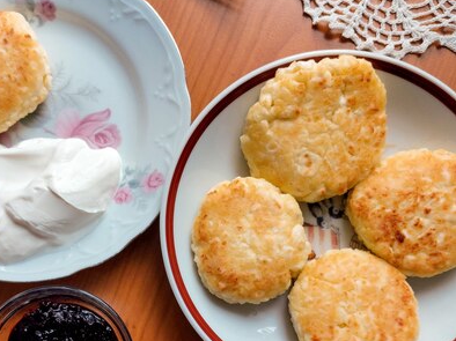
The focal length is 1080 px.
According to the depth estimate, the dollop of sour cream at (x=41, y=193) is 54 centimetres from the camera.
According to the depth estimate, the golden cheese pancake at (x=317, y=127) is 54 centimetres from the camera.
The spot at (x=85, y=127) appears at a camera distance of 57 centimetres.
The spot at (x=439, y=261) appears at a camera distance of 54 centimetres.
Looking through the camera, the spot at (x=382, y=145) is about 55 centimetres away.
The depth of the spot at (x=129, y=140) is 57 centimetres.
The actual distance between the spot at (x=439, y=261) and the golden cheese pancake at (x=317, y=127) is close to 9 centimetres.
